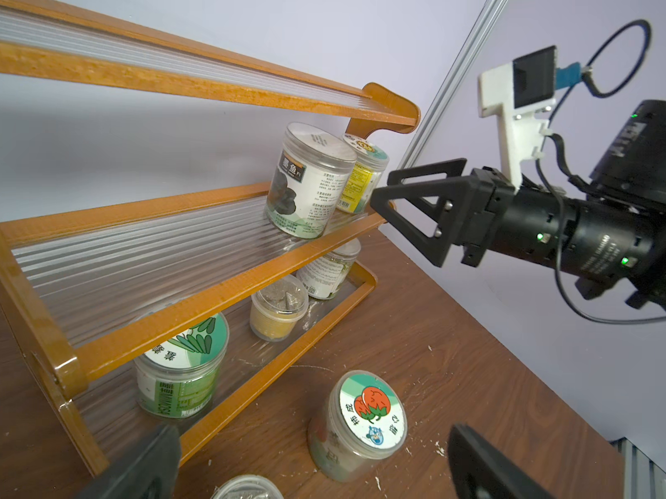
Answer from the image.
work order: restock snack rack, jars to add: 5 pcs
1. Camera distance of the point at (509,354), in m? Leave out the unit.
0.627
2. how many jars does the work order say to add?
it says to add 5 pcs.
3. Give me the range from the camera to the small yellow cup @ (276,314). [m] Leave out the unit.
0.347
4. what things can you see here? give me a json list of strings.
["shelf rack", "jars", "small tub with yellowish contents", "black robot arm", "cable", "wooden tabletop", "wall"]
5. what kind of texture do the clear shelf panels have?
they have thin parallel ridges running along them.
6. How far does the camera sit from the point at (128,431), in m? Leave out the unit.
0.250
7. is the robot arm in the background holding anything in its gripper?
no, its gripper is empty.
